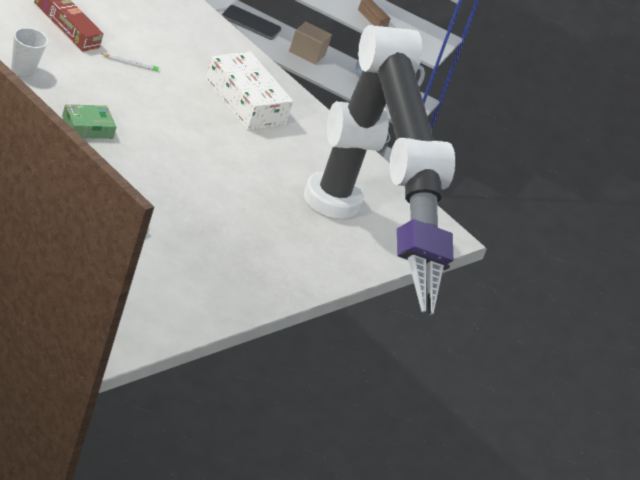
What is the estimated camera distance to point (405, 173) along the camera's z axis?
4.863 m

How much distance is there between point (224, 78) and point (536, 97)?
6.103 ft

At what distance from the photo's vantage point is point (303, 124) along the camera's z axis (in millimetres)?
5462

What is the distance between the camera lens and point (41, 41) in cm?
532.3

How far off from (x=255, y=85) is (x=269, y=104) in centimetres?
6.3

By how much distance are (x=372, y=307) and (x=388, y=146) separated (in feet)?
2.204

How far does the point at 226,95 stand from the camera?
17.825 ft

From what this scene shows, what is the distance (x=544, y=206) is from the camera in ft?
22.075

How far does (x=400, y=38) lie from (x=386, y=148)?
5.352 ft

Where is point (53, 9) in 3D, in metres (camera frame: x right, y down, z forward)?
(-0.539, -0.466, 5.493)

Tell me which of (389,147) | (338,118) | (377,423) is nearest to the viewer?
(338,118)

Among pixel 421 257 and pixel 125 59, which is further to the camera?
pixel 125 59

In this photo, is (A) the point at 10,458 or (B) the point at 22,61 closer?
(A) the point at 10,458

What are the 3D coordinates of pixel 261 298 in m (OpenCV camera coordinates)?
(-0.107, 0.107, 4.967)

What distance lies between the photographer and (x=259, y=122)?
17.694 feet

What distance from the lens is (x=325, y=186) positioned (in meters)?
5.226

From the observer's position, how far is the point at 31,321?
4715mm
